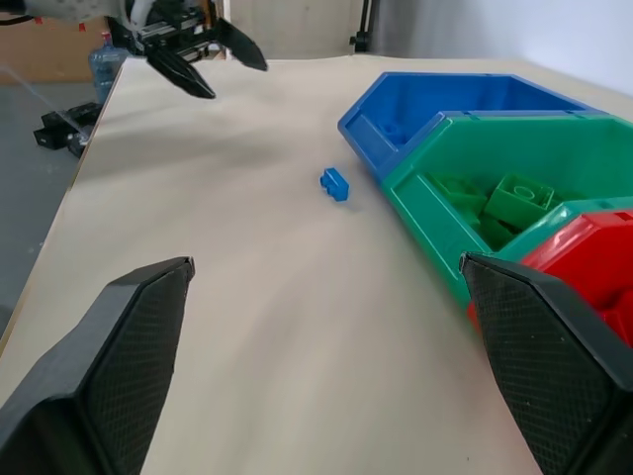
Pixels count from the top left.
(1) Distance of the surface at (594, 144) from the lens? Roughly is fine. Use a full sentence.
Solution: The surface at (594, 144) lies at roughly 290 mm from the camera.
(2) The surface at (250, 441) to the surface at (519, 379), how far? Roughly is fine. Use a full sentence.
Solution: The distance of the surface at (250, 441) from the surface at (519, 379) is about 116 mm.
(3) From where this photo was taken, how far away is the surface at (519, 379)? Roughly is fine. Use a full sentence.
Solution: The surface at (519, 379) appears at a camera distance of 77 mm.
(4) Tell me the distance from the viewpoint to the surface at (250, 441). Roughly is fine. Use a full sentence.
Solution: In camera coordinates, the surface at (250, 441) has a depth of 156 mm.
